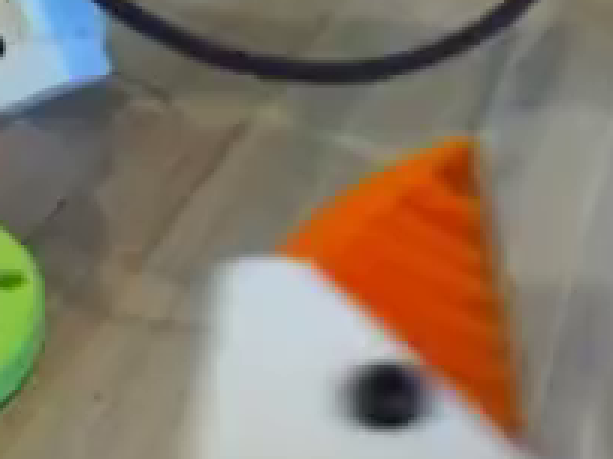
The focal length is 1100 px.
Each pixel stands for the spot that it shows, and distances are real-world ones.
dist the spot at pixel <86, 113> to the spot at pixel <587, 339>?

It comes to 222 mm.

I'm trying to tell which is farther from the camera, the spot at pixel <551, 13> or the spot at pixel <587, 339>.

The spot at pixel <551, 13> is further.

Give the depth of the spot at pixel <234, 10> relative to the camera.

Somewhere near 534 mm.

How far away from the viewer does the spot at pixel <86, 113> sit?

It's about 462 mm away.

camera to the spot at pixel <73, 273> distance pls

The depth is 393 mm.

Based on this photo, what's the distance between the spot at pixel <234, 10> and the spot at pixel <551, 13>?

Approximately 164 mm.

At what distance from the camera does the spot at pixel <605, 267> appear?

The camera is 418 mm from the spot at pixel <605, 267>.

